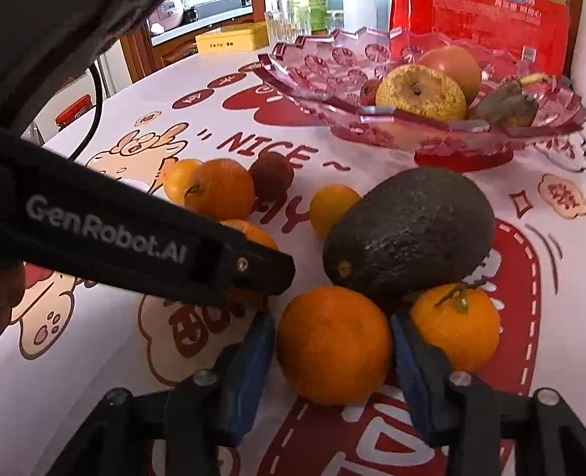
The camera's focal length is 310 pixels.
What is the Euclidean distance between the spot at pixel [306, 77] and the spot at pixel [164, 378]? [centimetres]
26.2 cm

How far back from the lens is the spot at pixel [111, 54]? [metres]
1.128 m

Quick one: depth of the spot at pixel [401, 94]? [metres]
0.197 m

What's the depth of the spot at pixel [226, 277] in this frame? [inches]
2.8 in

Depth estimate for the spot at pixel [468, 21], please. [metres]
0.303 m

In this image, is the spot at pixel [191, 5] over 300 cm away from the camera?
no

